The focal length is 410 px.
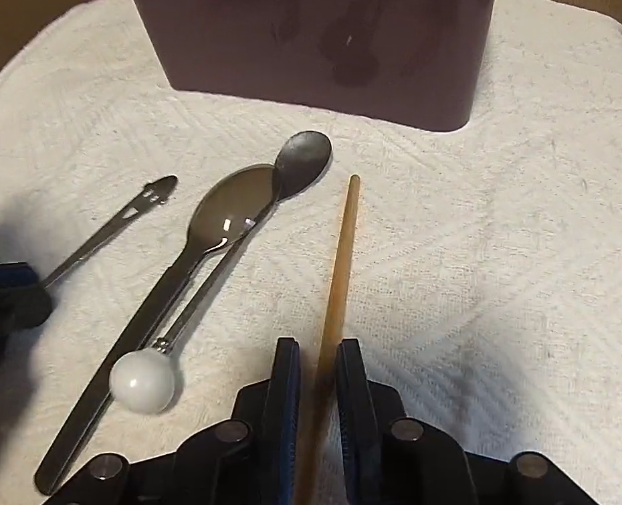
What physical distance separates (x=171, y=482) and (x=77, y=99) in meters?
0.27

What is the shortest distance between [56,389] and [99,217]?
83 mm

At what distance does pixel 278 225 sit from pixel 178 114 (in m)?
0.10

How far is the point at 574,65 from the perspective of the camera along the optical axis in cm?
20.5

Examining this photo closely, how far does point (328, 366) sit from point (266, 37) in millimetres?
144

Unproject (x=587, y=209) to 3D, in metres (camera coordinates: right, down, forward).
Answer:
(0.119, -0.018, 0.149)

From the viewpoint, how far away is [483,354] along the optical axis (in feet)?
0.41

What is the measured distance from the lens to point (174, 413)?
127 mm

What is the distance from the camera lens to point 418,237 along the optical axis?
0.15m

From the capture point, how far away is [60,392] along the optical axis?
0.13 metres

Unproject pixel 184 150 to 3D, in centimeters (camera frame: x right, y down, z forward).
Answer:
(-6.3, -5.0, 19.5)

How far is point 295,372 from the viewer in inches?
4.20

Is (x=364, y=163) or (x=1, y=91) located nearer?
(x=364, y=163)

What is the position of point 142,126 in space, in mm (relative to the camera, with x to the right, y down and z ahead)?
(-95, -71, 210)

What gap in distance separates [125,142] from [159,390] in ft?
0.47

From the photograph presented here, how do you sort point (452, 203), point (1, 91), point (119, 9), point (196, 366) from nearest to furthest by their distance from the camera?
1. point (196, 366)
2. point (452, 203)
3. point (1, 91)
4. point (119, 9)

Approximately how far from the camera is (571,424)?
0.350ft

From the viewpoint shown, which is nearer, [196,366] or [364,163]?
[196,366]

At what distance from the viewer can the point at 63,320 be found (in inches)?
5.90

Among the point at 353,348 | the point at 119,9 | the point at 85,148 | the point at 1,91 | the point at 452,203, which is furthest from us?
the point at 119,9

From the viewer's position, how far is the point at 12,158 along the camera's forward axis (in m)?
0.22

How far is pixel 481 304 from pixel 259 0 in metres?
0.15

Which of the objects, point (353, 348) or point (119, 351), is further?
point (119, 351)
